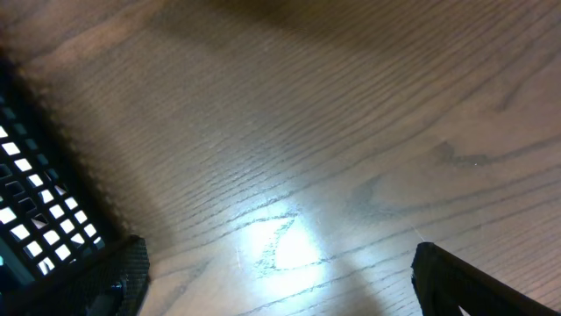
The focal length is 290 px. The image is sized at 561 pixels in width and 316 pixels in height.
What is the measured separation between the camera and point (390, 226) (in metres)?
0.235

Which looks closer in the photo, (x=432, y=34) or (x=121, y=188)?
(x=432, y=34)

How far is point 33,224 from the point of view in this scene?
0.170 meters

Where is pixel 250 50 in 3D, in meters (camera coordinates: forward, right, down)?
(0.201, -0.020, -0.075)

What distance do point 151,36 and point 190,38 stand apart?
0.092ft

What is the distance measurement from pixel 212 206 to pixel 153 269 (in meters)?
0.081

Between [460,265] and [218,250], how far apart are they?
20.1 cm

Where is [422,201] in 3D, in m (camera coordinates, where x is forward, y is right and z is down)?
(0.229, 0.117, 0.036)

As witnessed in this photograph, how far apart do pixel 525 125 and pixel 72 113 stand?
0.343 meters

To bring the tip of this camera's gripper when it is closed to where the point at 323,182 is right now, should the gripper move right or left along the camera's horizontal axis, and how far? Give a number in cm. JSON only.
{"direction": "right", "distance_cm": 3.6}

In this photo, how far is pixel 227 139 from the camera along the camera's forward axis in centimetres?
21.8

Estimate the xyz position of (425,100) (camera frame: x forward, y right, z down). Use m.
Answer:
(0.209, 0.109, -0.042)

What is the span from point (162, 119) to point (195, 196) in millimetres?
65

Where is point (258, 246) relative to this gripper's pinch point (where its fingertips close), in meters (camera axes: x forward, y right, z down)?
(0.145, -0.016, 0.041)

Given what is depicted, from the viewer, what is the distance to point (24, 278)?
0.149m

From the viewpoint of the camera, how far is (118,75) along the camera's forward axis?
0.677 feet

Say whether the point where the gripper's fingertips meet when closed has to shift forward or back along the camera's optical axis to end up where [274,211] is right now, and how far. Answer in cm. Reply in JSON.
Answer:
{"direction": "forward", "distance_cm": 13.7}

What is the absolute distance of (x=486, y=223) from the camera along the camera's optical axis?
0.765 ft

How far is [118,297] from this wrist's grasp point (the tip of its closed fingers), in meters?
0.048

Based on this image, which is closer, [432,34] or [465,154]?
[432,34]

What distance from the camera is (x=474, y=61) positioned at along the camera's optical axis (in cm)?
20.2

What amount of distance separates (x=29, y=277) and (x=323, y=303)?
0.696 ft

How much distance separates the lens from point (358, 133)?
216 millimetres

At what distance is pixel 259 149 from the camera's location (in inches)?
8.64
